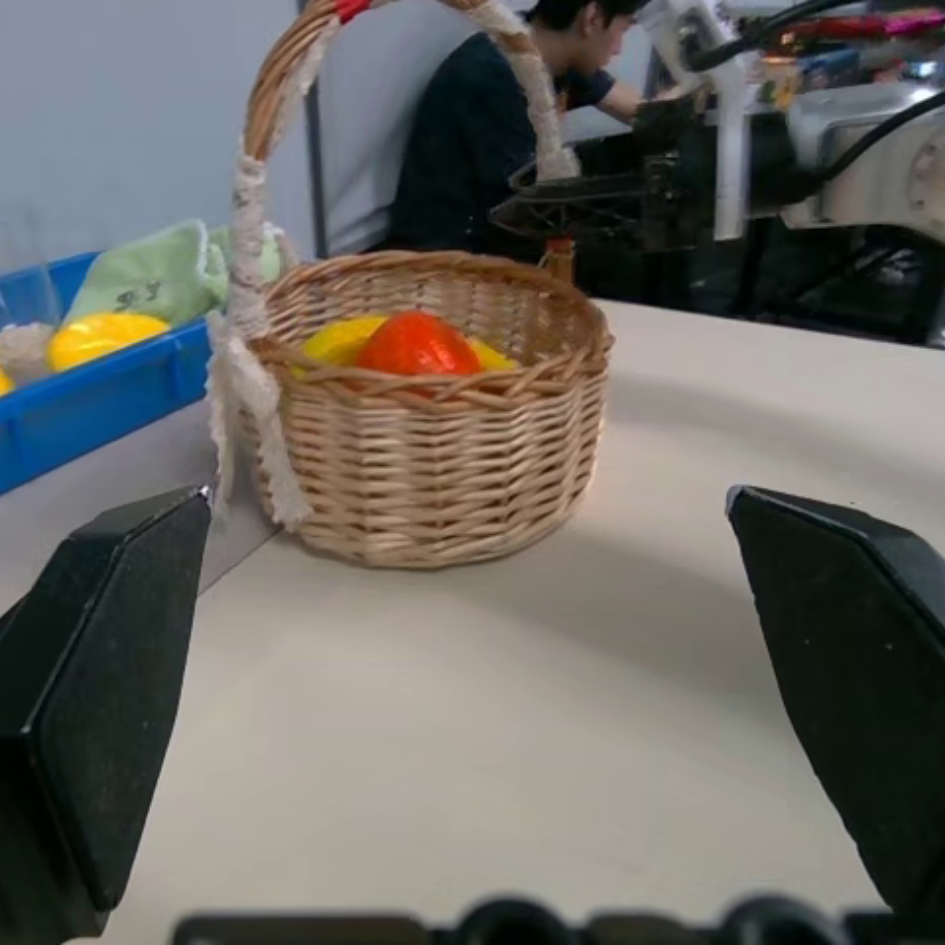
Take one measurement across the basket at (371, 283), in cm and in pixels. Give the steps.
Actual size ≈ 17.3 cm
Opposite edges: (236, 259), (606, 325)
Size in the image = sqrt((606 - 236)^2 + (325 - 259)^2) = 376 px
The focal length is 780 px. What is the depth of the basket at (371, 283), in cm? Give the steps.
Depth = focal length * actual size / size in the image = 780 * 17.3 / 376 = 35.9 cm
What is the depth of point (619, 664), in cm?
31.5
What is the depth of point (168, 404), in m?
0.546
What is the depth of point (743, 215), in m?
0.322
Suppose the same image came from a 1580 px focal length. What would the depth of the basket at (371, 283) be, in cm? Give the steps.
Depth = focal length * actual size / size in the image = 1580 * 17.3 / 376 = 72.7 cm
